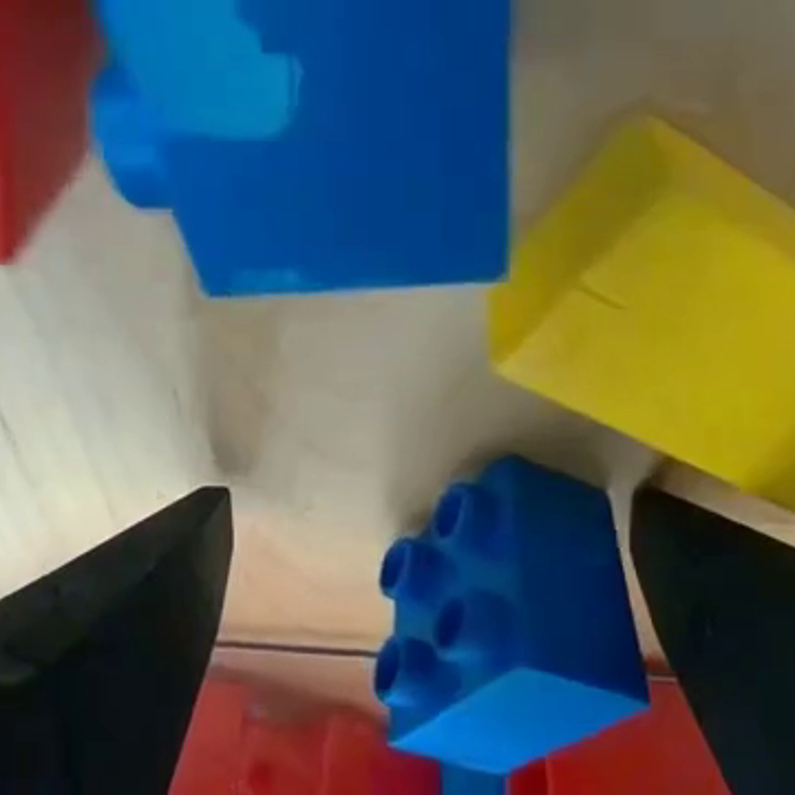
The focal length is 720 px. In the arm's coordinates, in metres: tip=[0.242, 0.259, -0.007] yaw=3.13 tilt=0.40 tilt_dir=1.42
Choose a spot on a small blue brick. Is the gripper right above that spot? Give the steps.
Small blue brick: pixel (513, 608)
Spot straight below the gripper: (440, 529)
Gap right in the image ≈ 0.008 m
Gap up in the image ≈ 0.013 m (measured in the arm's xy plane; from this camera angle, the point appears below the landing spot)
Image right, in the arm's axes = (cos(yaw), sin(yaw)) = (cos(3.13), sin(3.13)) = (-1.000, 0.012)
Image up, in the arm's axes = (-sin(yaw), cos(yaw)) = (-0.012, -1.000)
Move = gap right × image right + gap up × image up = 0.008 × (-1.000, 0.012) + 0.013 × (-0.012, -1.000) = (-0.008, -0.013) m
Target = tip + move = (0.242, 0.259) + (-0.008, -0.013) = (0.234, 0.246) m
Distance to move = √((-0.008)² + (-0.013)²) = 0.015 m
Lined up (within 0.02 m)? 0.015 < 0.02, so yes
